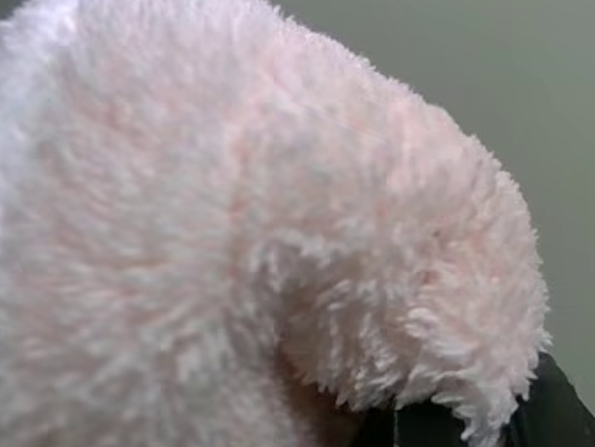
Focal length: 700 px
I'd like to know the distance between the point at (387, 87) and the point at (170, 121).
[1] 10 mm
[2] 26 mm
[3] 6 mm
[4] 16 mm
2
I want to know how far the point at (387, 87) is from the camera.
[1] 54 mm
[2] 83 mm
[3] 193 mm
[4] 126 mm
2
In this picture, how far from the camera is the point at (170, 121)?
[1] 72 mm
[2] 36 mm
1
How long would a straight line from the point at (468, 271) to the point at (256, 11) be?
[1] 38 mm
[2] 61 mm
1
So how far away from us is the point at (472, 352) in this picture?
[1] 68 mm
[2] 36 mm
1
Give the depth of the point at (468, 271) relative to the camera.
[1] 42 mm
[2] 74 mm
2
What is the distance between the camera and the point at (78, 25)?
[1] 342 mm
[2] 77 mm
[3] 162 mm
2
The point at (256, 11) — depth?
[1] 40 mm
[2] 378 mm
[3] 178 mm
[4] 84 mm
4
